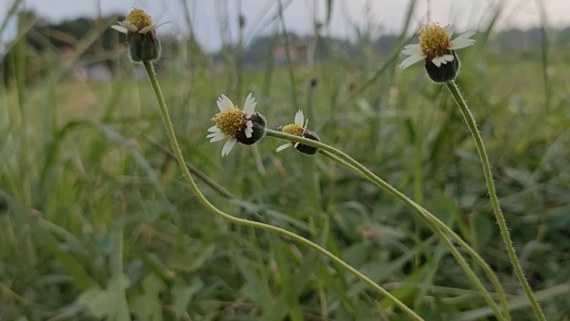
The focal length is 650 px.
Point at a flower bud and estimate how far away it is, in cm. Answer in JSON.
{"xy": [140, 36], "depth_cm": 12.9}
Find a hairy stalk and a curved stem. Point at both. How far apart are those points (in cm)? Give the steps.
Hairy stalk: at (246, 221), depth ≈ 11.9 cm
Curved stem: at (412, 206), depth ≈ 12.4 cm
Difference in the image plane ≈ 3.1 cm
Depth difference = 12.4 - 11.9 = 0.5 cm
Straight-line distance = √(difference in the image plane² + depth difference²) = √(3.1² + 0.5²) = 3.1 cm
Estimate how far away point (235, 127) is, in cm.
12.4
